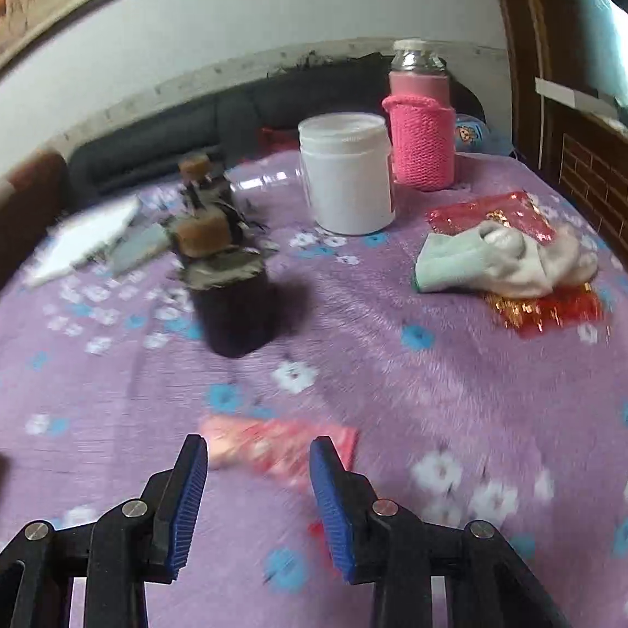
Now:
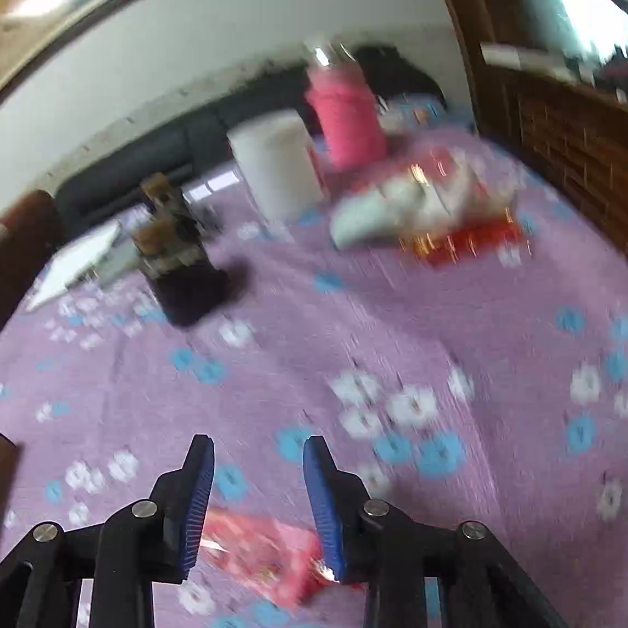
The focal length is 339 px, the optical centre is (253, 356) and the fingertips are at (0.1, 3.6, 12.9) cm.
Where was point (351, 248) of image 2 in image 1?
[434, 292]
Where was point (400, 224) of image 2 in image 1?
[496, 281]
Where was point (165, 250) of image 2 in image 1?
[214, 256]
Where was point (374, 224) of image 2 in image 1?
[469, 276]
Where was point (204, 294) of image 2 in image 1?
[258, 318]
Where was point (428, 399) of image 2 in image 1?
[512, 498]
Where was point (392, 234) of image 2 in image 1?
[483, 289]
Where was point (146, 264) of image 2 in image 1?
[183, 266]
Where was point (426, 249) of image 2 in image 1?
[516, 312]
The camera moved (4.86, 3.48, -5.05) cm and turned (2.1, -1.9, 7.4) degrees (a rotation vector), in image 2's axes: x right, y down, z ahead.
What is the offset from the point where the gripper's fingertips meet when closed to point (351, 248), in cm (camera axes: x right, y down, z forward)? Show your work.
Same point in image 1: (434, 292)
Lens distortion: too large to triangulate
Depth ~ 26.3 cm
Right of the camera ~ 8.1 cm
Down from the camera ~ -9.0 cm
Offset = (right, down, depth) - fingertips = (8.1, -9.0, 26.3) - (0.1, 3.6, 12.9) = (8.0, -12.6, 13.4) cm
Between the fingers? no
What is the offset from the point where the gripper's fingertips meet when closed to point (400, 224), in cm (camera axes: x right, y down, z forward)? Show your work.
Same point in image 1: (496, 281)
Lens distortion: too large to triangulate
Depth ~ 23.0 cm
Right of the camera ~ 11.3 cm
Down from the camera ~ -10.2 cm
Offset = (right, down, depth) - fingertips = (11.3, -10.2, 23.0) - (0.1, 3.6, 12.9) = (11.2, -13.8, 10.1) cm
Between the fingers? no
